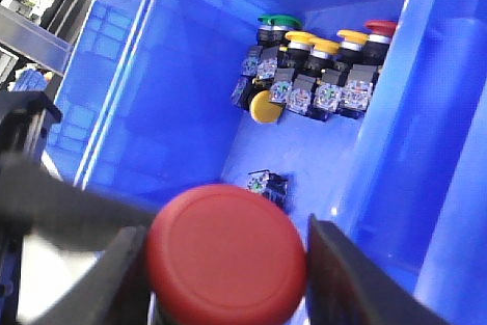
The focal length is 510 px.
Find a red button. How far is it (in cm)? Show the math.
Position in the image: (226, 259)
Edges: (147, 264), (305, 264)
Span in the image = 305 - 147 = 158 px
Physical span ≈ 3.3 cm
Distance = focal length * physical span / span in the image = 510 * 3.3 / 158 = 10.7 cm
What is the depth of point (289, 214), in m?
0.477
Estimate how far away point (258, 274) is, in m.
0.102
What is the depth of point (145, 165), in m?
0.585
